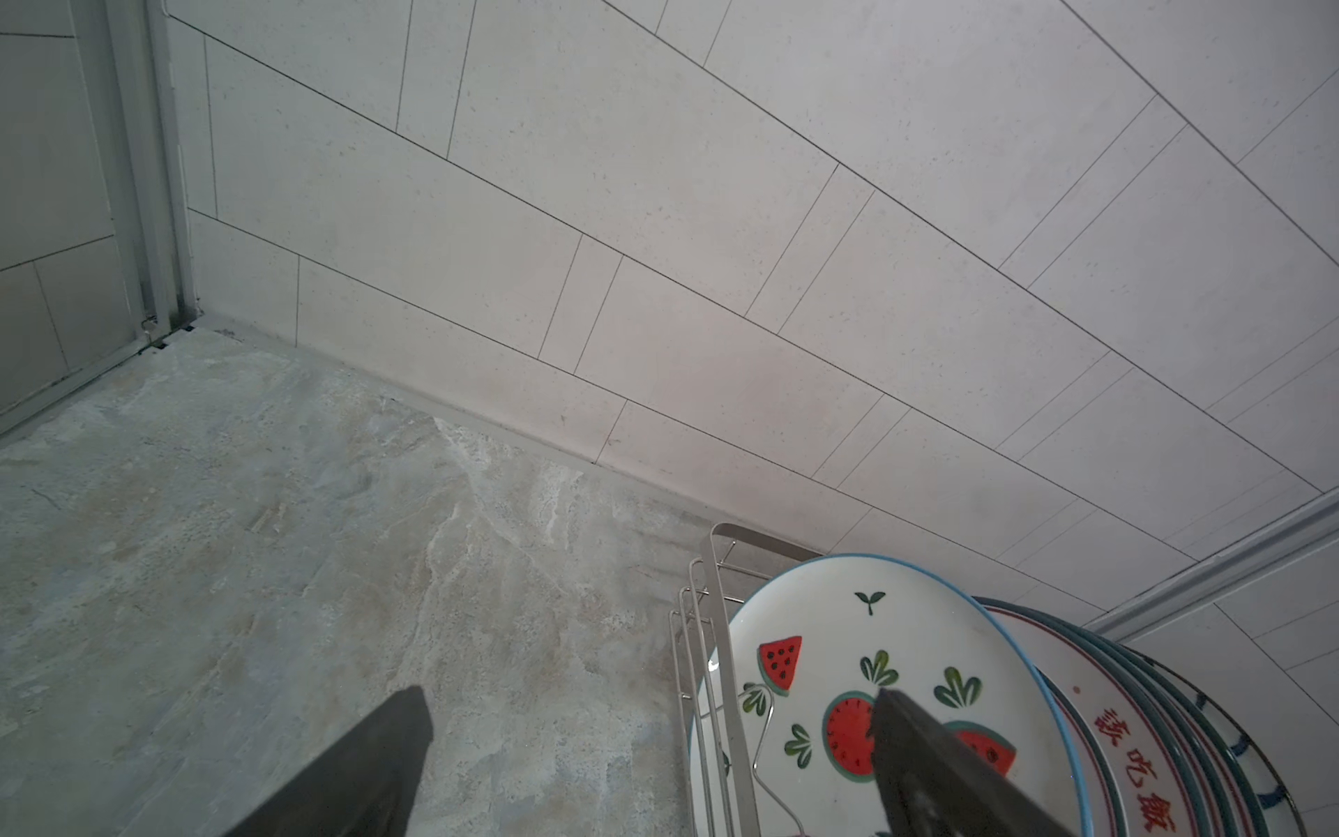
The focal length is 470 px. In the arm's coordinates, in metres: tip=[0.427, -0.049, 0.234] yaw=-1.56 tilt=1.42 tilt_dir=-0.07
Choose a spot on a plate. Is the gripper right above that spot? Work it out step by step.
Plate: at (853, 626)
Going straight down, the gripper lands: below the image
Gap right in the image ≈ 0.188 m
Gap up in the image ≈ 0.124 m
Image right, in the arm's axes = (cos(yaw), sin(yaw)) = (cos(-1.56), sin(-1.56)) = (0.011, -1.000)
Image up, in the arm's axes = (-sin(yaw), cos(yaw)) = (1.000, 0.011)
Move = gap right · image right + gap up · image up = 0.188 · (0.011, -1.000) + 0.124 · (1.000, 0.011) = (0.126, -0.187) m
New position = tip + move = (0.427, -0.049) + (0.126, -0.187) = (0.553, -0.236) m
Distance to move = √(0.126² + (-0.187)²) = 0.225 m
Lined up (within 0.02 m)? 0.225 ≥ 0.02, so no
